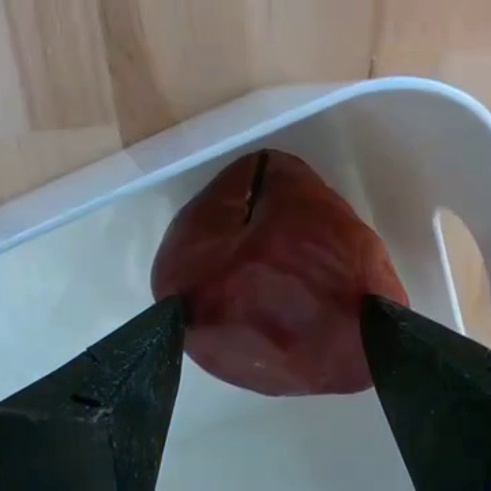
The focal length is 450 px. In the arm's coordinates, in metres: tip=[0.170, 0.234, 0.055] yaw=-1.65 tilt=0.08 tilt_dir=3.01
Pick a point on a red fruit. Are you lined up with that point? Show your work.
Red fruit: pixel (273, 258)
Going straight down, the gripper lands at: (286, 322)
Offset right in the picture ~ -0.003 m
Offset up in the picture ~ 0.016 m
Picture right, in the arm's axes = (cos(yaw), sin(yaw)) = (cos(-1.65), sin(-1.65)) = (-0.079, -0.997)
Picture up, in the arm's axes = (-sin(yaw), cos(yaw)) = (0.997, -0.079)
Move = offset right * picture right + offset up * picture up = -0.003 * (-0.079, -0.997) + 0.016 * (0.997, -0.079) = (0.016, 0.002) m
New position = tip + move = (0.170, 0.234) + (0.016, 0.002) = (0.186, 0.236) m
Length of the move = sqrt(0.016**2 + 0.002**2) = 0.016 m
Lined up (within 0.02 m)? 0.016 < 0.02, so yes
